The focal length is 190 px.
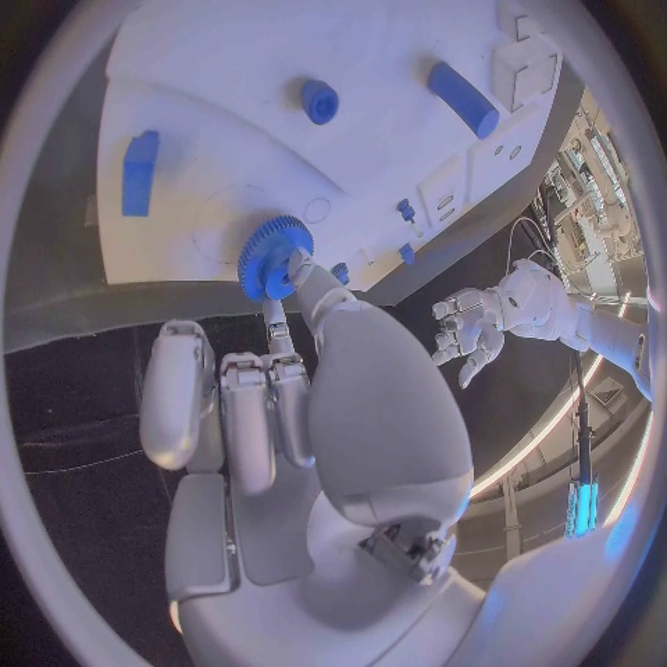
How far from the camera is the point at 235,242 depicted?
0.13m

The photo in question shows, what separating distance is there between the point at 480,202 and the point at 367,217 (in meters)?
0.24

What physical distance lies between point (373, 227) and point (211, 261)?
16.8 centimetres

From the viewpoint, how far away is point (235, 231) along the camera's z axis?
0.12m

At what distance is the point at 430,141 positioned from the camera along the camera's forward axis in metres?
0.11

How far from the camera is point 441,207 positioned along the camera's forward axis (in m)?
0.20

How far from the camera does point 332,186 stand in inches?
4.98

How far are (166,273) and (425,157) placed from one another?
23.3 centimetres

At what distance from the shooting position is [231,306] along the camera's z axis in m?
0.21

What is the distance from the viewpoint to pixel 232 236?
125mm

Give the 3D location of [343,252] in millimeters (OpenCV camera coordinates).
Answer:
(21, -80, 221)

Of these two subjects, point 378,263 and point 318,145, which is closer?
point 318,145

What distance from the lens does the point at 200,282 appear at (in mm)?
149

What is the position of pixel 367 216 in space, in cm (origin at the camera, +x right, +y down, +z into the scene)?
(4.2, -9.7, 17.6)

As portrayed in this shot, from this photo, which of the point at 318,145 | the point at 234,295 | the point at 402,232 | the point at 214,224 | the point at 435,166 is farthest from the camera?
the point at 402,232

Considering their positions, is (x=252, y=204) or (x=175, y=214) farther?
(x=252, y=204)

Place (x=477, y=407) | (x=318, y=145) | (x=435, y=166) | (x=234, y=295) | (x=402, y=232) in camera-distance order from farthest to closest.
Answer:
(x=477, y=407) → (x=402, y=232) → (x=234, y=295) → (x=435, y=166) → (x=318, y=145)

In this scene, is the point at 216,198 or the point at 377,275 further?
the point at 377,275

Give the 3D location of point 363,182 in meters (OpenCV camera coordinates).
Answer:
(0.028, -0.092, 0.123)

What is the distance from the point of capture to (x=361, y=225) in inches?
7.41

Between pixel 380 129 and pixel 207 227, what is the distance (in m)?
0.12

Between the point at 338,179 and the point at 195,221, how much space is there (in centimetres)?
9.7

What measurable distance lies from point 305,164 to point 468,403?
1.26 meters
